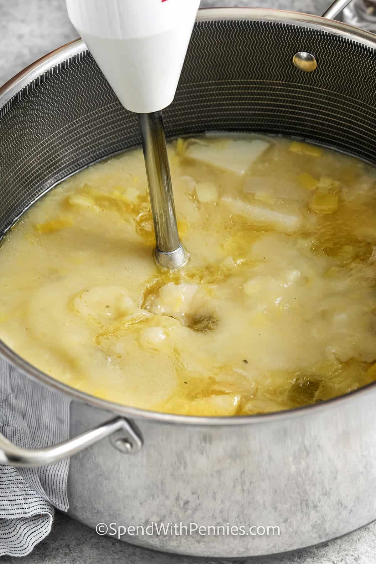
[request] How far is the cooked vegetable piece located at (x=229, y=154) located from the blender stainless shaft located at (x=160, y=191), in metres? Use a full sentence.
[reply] Going straight from the cooked vegetable piece located at (x=229, y=154) to the blender stainless shaft located at (x=160, y=191) covers 0.132 m.
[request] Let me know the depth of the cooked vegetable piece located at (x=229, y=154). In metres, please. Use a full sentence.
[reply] The cooked vegetable piece located at (x=229, y=154) appears at a camera distance of 0.762 m.
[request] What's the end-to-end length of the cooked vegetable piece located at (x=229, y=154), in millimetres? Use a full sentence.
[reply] The overall length of the cooked vegetable piece located at (x=229, y=154) works out to 63 mm.
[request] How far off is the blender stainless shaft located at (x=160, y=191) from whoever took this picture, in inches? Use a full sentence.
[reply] Relative to the camera, the blender stainless shaft located at (x=160, y=191) sits at a depth of 25.4 in.
